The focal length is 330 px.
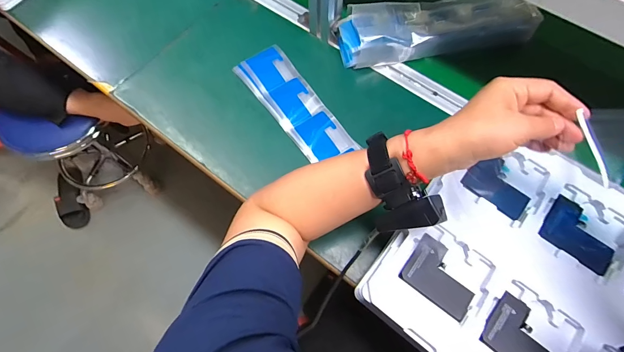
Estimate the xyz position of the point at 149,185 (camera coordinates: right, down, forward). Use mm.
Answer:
(-577, 32, 1171)

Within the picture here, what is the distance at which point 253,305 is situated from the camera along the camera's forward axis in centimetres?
23.9

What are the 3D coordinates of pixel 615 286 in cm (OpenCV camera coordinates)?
(32.0, 11.6, 34.2)

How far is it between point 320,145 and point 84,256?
1149 mm

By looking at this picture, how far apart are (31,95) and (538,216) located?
3.644 ft

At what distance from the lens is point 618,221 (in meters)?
0.37

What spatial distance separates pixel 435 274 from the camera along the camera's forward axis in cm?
36.1

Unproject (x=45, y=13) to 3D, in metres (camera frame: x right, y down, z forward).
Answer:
(-0.496, -0.302, 0.616)

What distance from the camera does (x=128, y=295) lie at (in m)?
1.20

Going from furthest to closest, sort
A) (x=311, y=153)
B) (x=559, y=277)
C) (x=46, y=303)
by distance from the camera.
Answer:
(x=46, y=303) → (x=311, y=153) → (x=559, y=277)

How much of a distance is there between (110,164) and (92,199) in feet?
0.57

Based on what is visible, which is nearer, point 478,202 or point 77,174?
point 478,202

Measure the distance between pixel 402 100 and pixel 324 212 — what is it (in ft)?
0.83

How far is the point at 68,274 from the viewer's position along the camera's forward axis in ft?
3.85

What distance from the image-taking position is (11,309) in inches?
42.98

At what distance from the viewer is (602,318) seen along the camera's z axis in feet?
1.08

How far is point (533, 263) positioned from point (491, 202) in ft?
0.26

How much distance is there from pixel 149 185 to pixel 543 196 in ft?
3.81

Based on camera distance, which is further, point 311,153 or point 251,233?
point 311,153

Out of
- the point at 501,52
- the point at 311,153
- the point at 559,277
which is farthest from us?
the point at 501,52

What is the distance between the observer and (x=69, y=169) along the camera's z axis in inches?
47.48

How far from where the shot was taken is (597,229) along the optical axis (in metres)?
0.37
